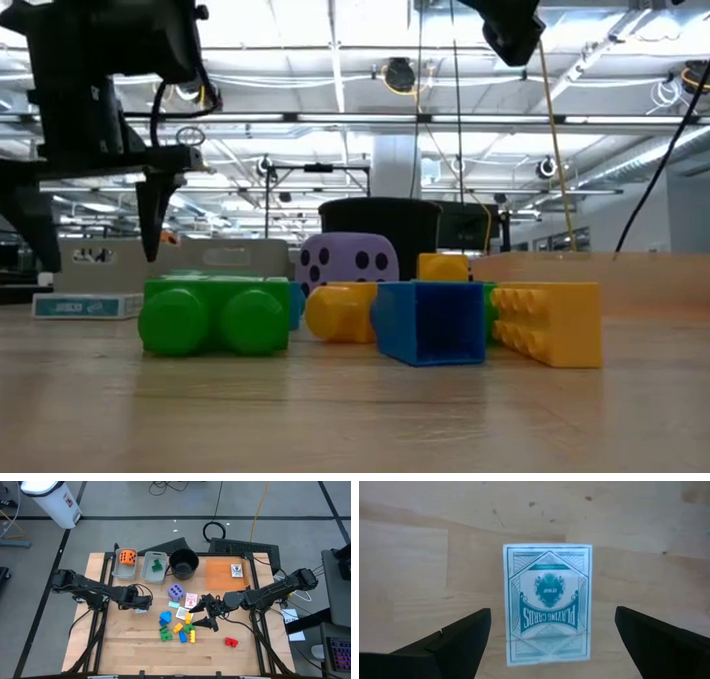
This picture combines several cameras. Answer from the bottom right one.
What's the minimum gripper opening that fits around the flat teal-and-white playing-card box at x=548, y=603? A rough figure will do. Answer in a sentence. Side to side, the width of the flat teal-and-white playing-card box at x=548, y=603 is about 0.06 meters.
